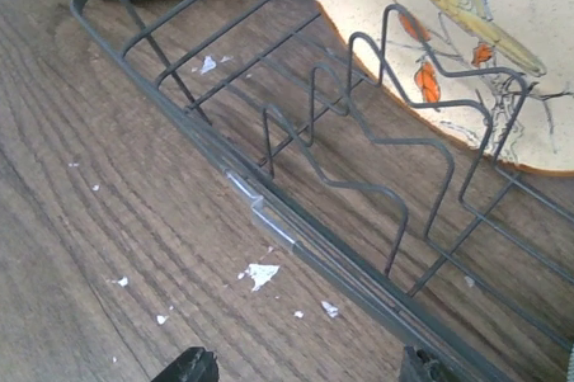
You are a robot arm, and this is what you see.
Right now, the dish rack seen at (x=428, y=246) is 0.189 metres from the gripper tips.
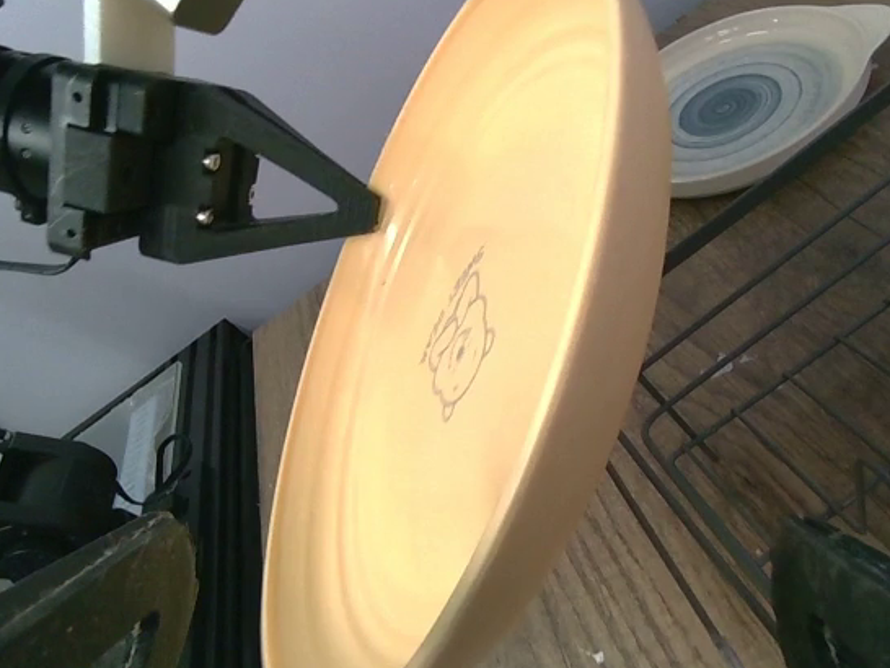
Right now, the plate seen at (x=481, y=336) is 0.077 metres from the gripper tips.
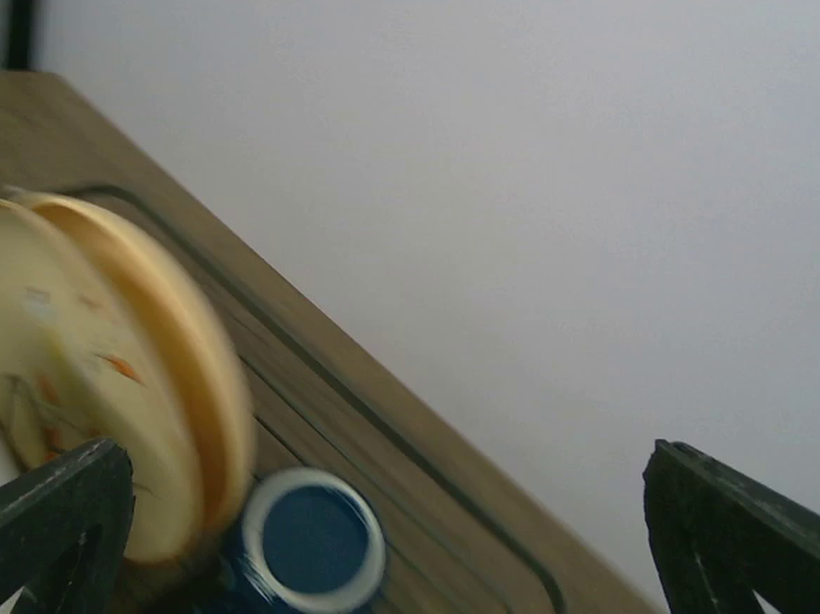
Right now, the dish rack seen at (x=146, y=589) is 0.298 metres from the gripper tips.
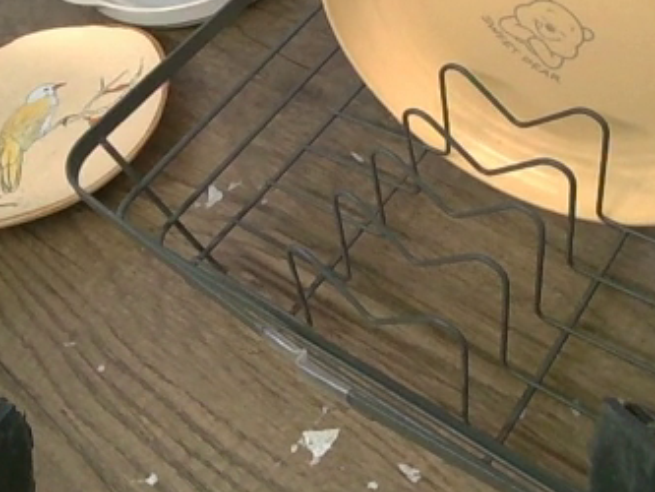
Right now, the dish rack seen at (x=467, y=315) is 0.282 metres from the gripper tips.
